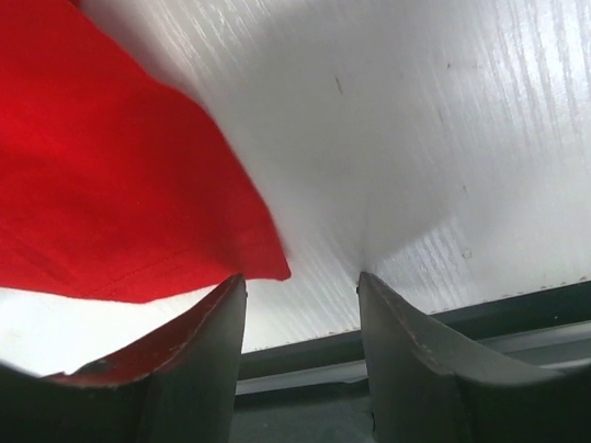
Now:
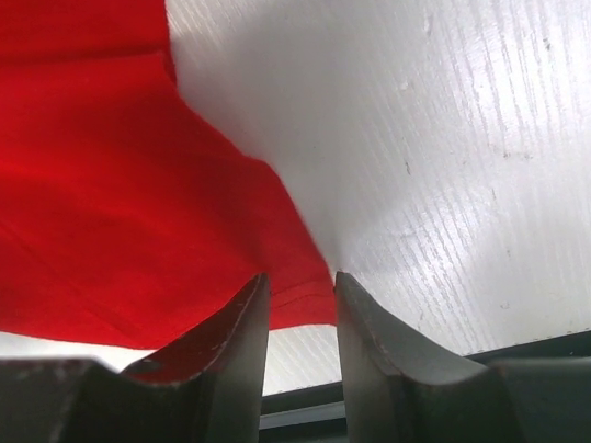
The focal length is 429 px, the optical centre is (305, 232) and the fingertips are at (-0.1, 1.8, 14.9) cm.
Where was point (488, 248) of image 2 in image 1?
[442, 185]
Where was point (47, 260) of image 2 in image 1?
out of view
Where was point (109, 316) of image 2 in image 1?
[40, 260]
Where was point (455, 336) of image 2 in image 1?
[416, 290]
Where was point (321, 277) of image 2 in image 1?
[263, 223]
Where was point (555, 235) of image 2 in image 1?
[517, 167]
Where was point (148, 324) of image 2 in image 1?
[83, 270]
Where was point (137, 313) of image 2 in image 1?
[71, 258]
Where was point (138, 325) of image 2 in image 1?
[73, 271]
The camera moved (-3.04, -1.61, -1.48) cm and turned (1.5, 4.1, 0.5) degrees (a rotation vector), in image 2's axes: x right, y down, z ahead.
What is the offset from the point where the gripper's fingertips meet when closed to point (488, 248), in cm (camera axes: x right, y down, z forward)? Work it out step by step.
Same point in image 1: (442, 185)
Lens distortion: small
Without the rotation = (442, 185) rotated by (-1.5, -4.1, -0.5) degrees = (408, 196)
Shift in x = 408 - 488 = -80 px
Pixels from centre = 408 - 305 = 103 px
Depth = (focal length * move right - pixels from centre * move ahead) / shift = (429 * (-3.04) - 103 * (-1.48)) / (-80) = (-1304.16 - (-152.44)) / (-80) = -1151.72 / (-80) = 14.4 cm
Right of the camera = (x - centre x) * depth / focal length = (488 - 305) * 14.4 / 429 = 6.1 cm
Down from the camera = (y - centre y) * depth / focal length = (248 - 232) * 14.4 / 429 = 0.5 cm
From the fingertips = (right, down, depth) - fingertips = (6.1, 0.5, 14.4) - (-0.1, 1.8, 14.9) = (6.2, -1.3, -0.5) cm
Would the fingertips close on that exact spot? no
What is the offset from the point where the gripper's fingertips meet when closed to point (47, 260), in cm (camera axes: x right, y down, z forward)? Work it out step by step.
Same point in image 1: out of view, so can't triangulate
Depth: about 15.8 cm
Right of the camera = (x - centre x) * depth / focal length = (47 - 305) * 15.8 / 429 = -9.5 cm
Down from the camera = (y - centre y) * depth / focal length = (260 - 232) * 15.8 / 429 = 1.0 cm
From the fingertips = (right, down, depth) - fingertips = (-9.5, 1.0, 15.8) - (-0.1, 1.8, 14.9) = (-9.4, -0.8, 0.9) cm
Would the fingertips close on that exact spot? no
